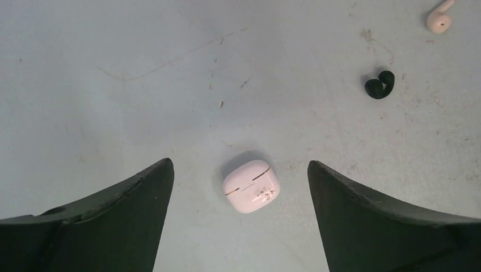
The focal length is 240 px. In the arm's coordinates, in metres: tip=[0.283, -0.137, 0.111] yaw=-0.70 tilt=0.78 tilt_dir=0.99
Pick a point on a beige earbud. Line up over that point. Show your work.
Beige earbud: at (439, 21)
Spot straight below the gripper: (251, 142)
Gap right in the picture ≈ 0.165 m
Gap up in the picture ≈ 0.109 m
Picture right, in the arm's axes = (cos(yaw), sin(yaw)) = (cos(-0.70), sin(-0.70)) = (0.765, -0.644)
Picture up, in the arm's axes = (-sin(yaw), cos(yaw)) = (0.644, 0.765)
Move = gap right × picture right + gap up × picture up = 0.165 × (0.765, -0.644) + 0.109 × (0.644, 0.765) = (0.196, -0.023) m
Target = tip + move = (0.283, -0.137) + (0.196, -0.023) = (0.479, -0.160) m
Distance to move = √(0.196² + (-0.023)²) = 0.197 m
Already lined up (within 0.02 m)? 0.197 ≥ 0.02, so no
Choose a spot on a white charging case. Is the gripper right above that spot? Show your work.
White charging case: at (251, 186)
Spot straight below the gripper: (251, 142)
Gap right in the picture ≈ 0.002 m
Gap up in the picture ≈ -0.039 m
Picture right, in the arm's axes = (cos(yaw), sin(yaw)) = (cos(-0.70), sin(-0.70)) = (0.765, -0.644)
Picture up, in the arm's axes = (-sin(yaw), cos(yaw)) = (0.644, 0.765)
Move = gap right × picture right + gap up × picture up = 0.002 × (0.765, -0.644) + (-0.039) × (0.644, 0.765) = (-0.024, -0.031) m
Target = tip + move = (0.283, -0.137) + (-0.024, -0.031) = (0.259, -0.168) m
Distance to move = √((-0.024)² + (-0.031)²) = 0.039 m
Lined up (within 0.02 m)? 0.039 ≥ 0.02, so no
